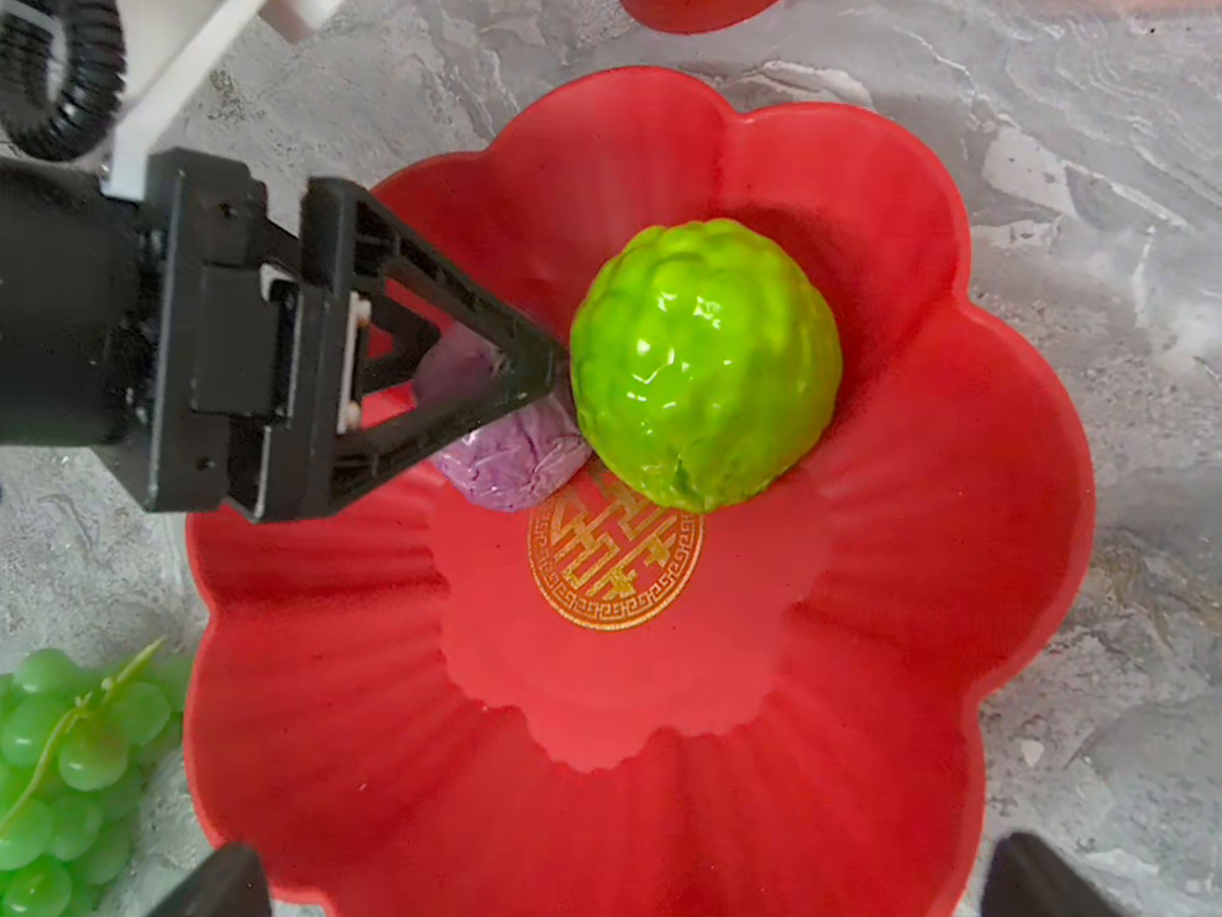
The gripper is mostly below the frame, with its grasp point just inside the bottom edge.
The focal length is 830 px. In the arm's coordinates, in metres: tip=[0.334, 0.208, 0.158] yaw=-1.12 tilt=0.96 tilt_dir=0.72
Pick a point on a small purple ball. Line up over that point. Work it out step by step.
Small purple ball: pixel (514, 467)
Where the gripper would land: (785, 858)
Error right in the picture ≈ -0.068 m
Error up in the picture ≈ 0.096 m
Picture right, in the arm's axes = (cos(yaw), sin(yaw)) = (cos(-1.12), sin(-1.12)) = (0.436, -0.900)
Picture up, in the arm's axes = (-sin(yaw), cos(yaw)) = (0.900, 0.436)
Move = error right × picture right + error up × picture up = -0.068 × (0.436, -0.900) + 0.096 × (0.900, 0.436) = (0.057, 0.103) m
New position = tip + move = (0.334, 0.208) + (0.057, 0.103) = (0.391, 0.311) m
Distance to move = √(0.057² + 0.103²) = 0.118 m
Lined up to begin with (within 0.02 m)? 0.118 ≥ 0.02, so no
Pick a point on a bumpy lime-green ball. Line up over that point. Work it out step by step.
Bumpy lime-green ball: pixel (708, 360)
Where the gripper would land: (785, 858)
Error right in the picture ≈ -0.001 m
Error up in the picture ≈ 0.101 m
Picture right, in the arm's axes = (cos(yaw), sin(yaw)) = (cos(-1.12), sin(-1.12)) = (0.436, -0.900)
Picture up, in the arm's axes = (-sin(yaw), cos(yaw)) = (0.900, 0.436)
Move = error right × picture right + error up × picture up = -0.001 × (0.436, -0.900) + 0.101 × (0.900, 0.436) = (0.090, 0.045) m
New position = tip + move = (0.334, 0.208) + (0.090, 0.045) = (0.424, 0.253) m
Distance to move = √(0.090² + 0.045²) = 0.101 m
Lined up to begin with (within 0.02 m)? 0.101 ≥ 0.02, so no
